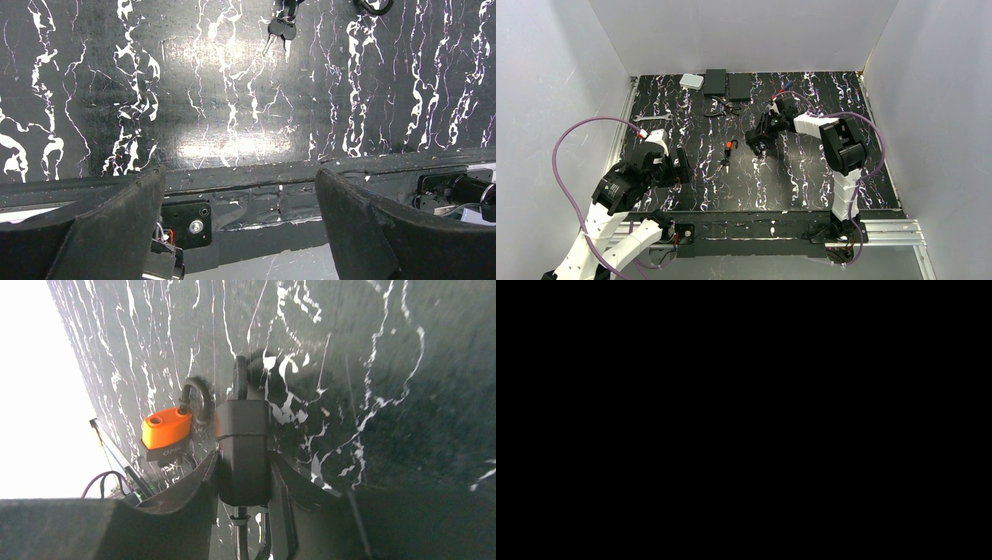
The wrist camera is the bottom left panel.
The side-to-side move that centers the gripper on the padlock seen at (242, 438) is 0.005m to the right.
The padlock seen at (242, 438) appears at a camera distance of 0.125m.
